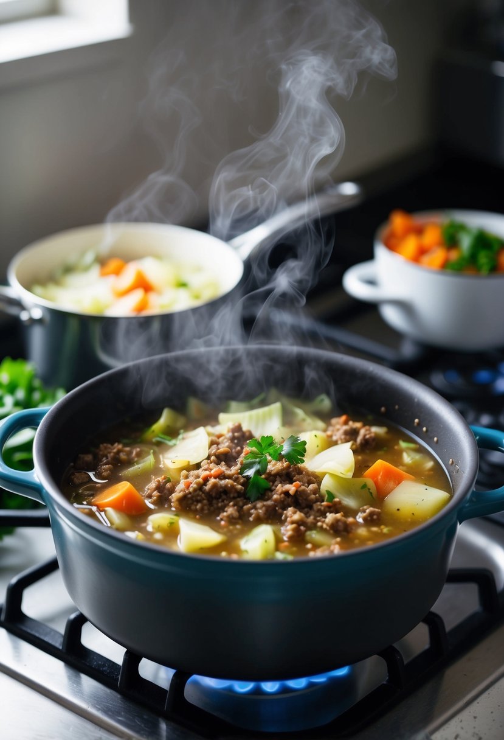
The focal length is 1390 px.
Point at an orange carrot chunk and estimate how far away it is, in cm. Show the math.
Position in the image: (120, 499)
Endpoints: (93, 496), (144, 502)
Size in the image = √((144 - 93)² + (502 - 496)²) = 51 px
Physical size ≈ 3.0 cm
Depth = focal length · physical size / size in the image = 1390 · 3.0 / 51 = 81.8 cm
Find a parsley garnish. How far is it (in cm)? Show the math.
Position in the image: (261, 460)
Endpoints: (247, 486), (298, 437)
Size in the image = √((298 - 247)² + (486 - 437)²) = 71 px
Physical size ≈ 4.2 cm
Depth = focal length · physical size / size in the image = 1390 · 4.2 / 71 = 82.2 cm
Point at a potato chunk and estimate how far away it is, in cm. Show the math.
Position in the image: (414, 501)
Endpoints: (383, 504), (450, 497)
Size in the image = √((450 - 383)² + (504 - 497)²) = 67 px
Physical size ≈ 4.0 cm
Depth = focal length · physical size / size in the image = 1390 · 4.0 / 67 = 83.0 cm
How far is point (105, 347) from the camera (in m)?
1.003
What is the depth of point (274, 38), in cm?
131.4
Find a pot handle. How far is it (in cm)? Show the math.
Position in the image: (297, 216)
Endpoints: (233, 249), (359, 187)
Size in the image = √((359 - 233)² + (249 - 187)²) = 140 px
Physical size ≈ 11.4 cm
Depth = focal length · physical size / size in the image = 1390 · 11.4 / 140 = 113.2 cm
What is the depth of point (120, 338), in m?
0.997
